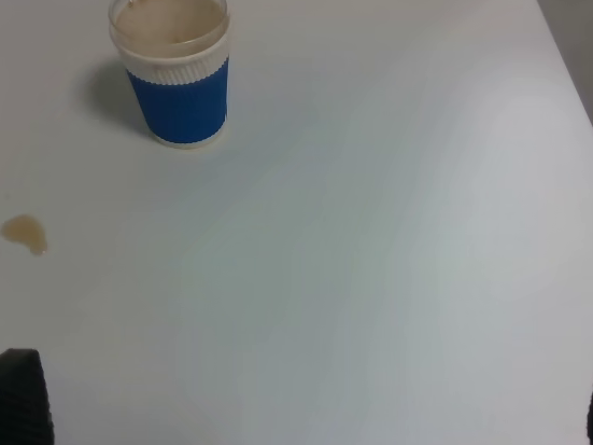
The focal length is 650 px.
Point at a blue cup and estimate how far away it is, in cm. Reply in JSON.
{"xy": [173, 73], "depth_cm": 40.1}
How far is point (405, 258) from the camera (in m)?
0.407
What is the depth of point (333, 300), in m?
0.387
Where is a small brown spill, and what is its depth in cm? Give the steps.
Location: (26, 233)
Endpoints: (21, 243), (35, 218)
Apparent size = sqrt((35 - 21)^2 + (243 - 218)^2) = 29 px
Real size: about 1.9 cm
Distance = focal length * real size / apparent size = 650 * 1.9 / 29 = 42.6 cm
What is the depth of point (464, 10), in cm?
57.4
